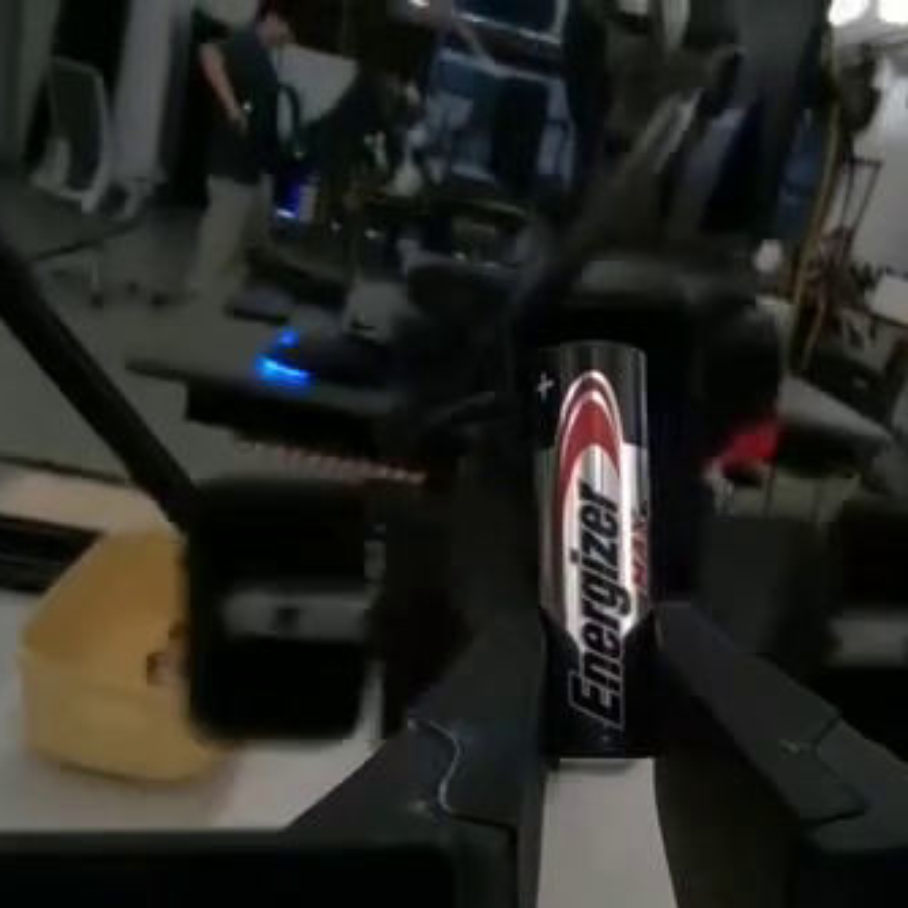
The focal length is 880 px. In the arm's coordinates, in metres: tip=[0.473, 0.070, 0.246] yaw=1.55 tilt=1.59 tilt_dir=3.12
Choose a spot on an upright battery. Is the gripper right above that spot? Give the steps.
Upright battery: at (599, 569)
Spot straight below the gripper: (587, 644)
Gap right in the image ≈ -0.002 m
Gap up in the image ≈ -0.003 m
Image right, in the arm's axes = (cos(yaw), sin(yaw)) = (cos(1.55), sin(1.55)) = (0.021, 1.000)
Image up, in the arm's axes = (-sin(yaw), cos(yaw)) = (-1.000, 0.021)
Move = gap right × image right + gap up × image up = -0.002 × (0.021, 1.000) + (-0.003) × (-1.000, 0.021) = (0.003, -0.002) m
Target = tip + move = (0.473, 0.070) + (0.003, -0.002) = (0.476, 0.068) m
Length of the move = √(0.003² + (-0.002)²) = 0.004 m
Lined up (within 0.02 m)? 0.004 < 0.02, so yes
